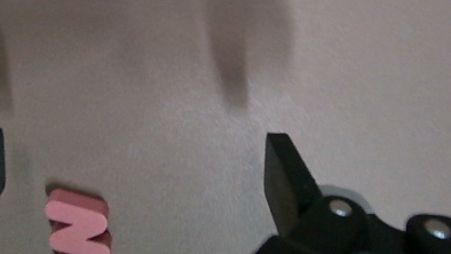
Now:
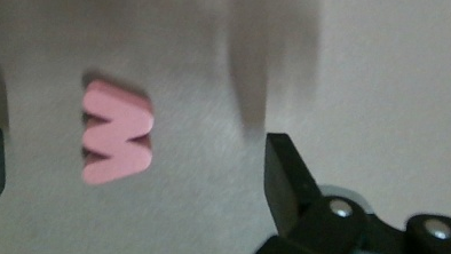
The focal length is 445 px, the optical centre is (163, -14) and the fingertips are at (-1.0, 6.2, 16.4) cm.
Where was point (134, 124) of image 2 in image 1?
[92, 225]
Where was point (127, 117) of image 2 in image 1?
[85, 220]
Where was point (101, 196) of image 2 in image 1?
out of view
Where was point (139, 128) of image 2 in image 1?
[96, 229]
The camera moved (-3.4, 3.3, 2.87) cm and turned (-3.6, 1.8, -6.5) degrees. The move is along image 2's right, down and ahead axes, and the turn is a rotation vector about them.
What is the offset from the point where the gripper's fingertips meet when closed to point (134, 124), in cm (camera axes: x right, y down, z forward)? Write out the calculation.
Same point in image 1: (92, 225)
Lens distortion: small
Without the rotation = (92, 225) rotated by (3.6, -1.8, 6.5) degrees = (56, 182)
Shift in x = 56 - 134 = -78 px
Pixels from centre = 56 - 163 = -107 px
Depth = (focal length * move right - pixels from centre * move ahead) / shift = (445 * (-3.4) - (-107) * 2.87) / (-78) = (-1513 - (-307.09)) / (-78) = -1205.91 / (-78) = 15.5 cm
Right of the camera = (x - centre x) * depth / focal length = (134 - 163) * 15.5 / 445 = -1.0 cm
Down from the camera = (y - centre y) * depth / focal length = (124 - (-14)) * 15.5 / 445 = 4.8 cm
Offset = (right, down, depth) - fingertips = (-1.0, 4.8, 15.5) - (-1.0, 6.2, 16.4) = (0.0, -1.4, -0.9) cm
Would closing now pinch that exact spot? maybe
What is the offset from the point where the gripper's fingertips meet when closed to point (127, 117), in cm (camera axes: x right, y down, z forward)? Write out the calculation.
Same point in image 1: (85, 220)
Lens distortion: small
Without the rotation = (85, 220) rotated by (3.6, -1.8, 6.5) degrees = (49, 176)
Shift in x = 49 - 127 = -78 px
Pixels from centre = 49 - 163 = -114 px
Depth = (focal length * move right - pixels from centre * move ahead) / shift = (445 * (-3.4) - (-114) * 2.87) / (-78) = (-1513 - (-327.18)) / (-78) = -1185.82 / (-78) = 15.2 cm
Right of the camera = (x - centre x) * depth / focal length = (127 - 163) * 15.2 / 445 = -1.2 cm
Down from the camera = (y - centre y) * depth / focal length = (117 - (-14)) * 15.2 / 445 = 4.5 cm
Offset = (right, down, depth) - fingertips = (-1.2, 4.5, 15.2) - (-1.0, 6.2, 16.4) = (-0.2, -1.7, -1.2) cm
Would closing now pinch that exact spot? no
